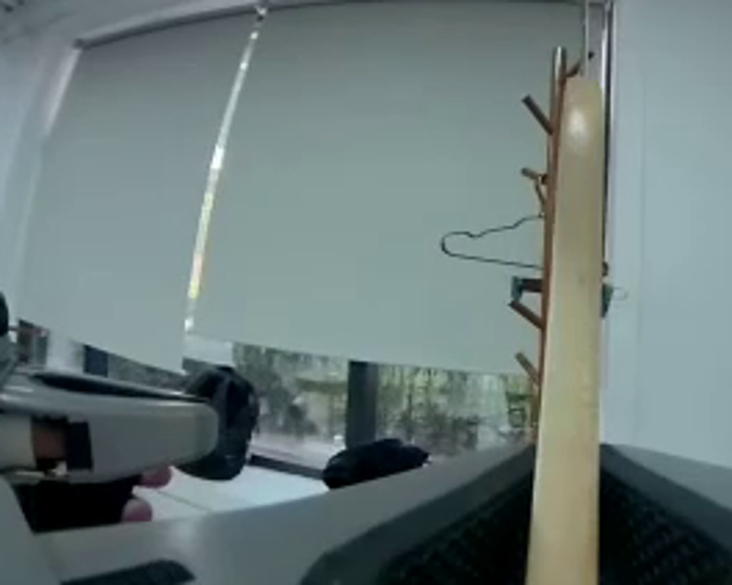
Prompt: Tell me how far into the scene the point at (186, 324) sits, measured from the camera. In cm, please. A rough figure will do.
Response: Somewhere near 209 centimeters.

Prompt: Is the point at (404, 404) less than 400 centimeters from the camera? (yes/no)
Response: yes

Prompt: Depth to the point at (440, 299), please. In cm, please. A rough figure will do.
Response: Its depth is about 157 centimeters.

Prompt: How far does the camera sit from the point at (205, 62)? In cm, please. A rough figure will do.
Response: Depth: 227 centimeters.

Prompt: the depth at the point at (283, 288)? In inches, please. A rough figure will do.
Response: Roughly 74 inches.

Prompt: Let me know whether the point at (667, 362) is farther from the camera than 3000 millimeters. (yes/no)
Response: no

